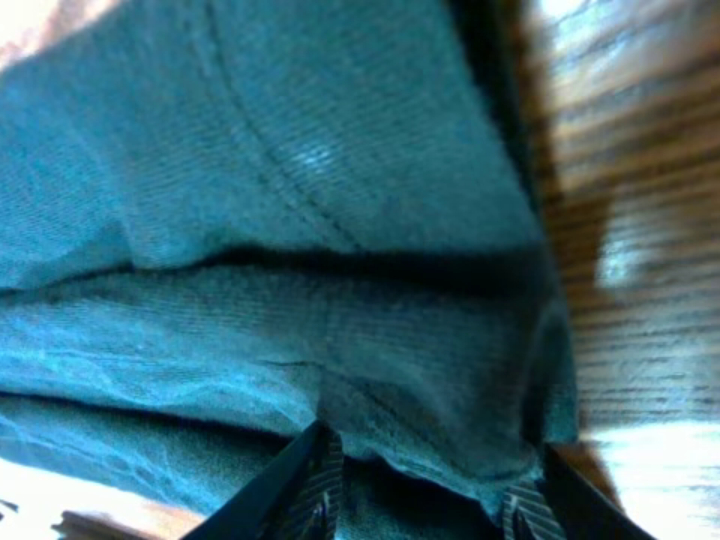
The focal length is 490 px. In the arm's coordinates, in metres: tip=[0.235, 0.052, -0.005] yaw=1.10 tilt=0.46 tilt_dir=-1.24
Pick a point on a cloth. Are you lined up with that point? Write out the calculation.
Cloth: pixel (248, 264)
Going straight down, the gripper lands at: (417, 446)
Gap right in the picture ≈ -0.032 m
Gap up in the picture ≈ 0.035 m
Picture right, in the arm's axes = (cos(yaw), sin(yaw)) = (cos(1.10), sin(1.10)) = (0.454, 0.891)
Picture up, in the arm's axes = (-sin(yaw), cos(yaw)) = (-0.891, 0.454)
Move = gap right × picture right + gap up × picture up = -0.032 × (0.454, 0.891) + 0.035 × (-0.891, 0.454) = (-0.046, -0.013) m
Target = tip + move = (0.235, 0.052) + (-0.046, -0.013) = (0.189, 0.039) m
Length of the move = √((-0.046)² + (-0.013)²) = 0.048 m
Lined up (within 0.02 m)? 0.048 ≥ 0.02, so no
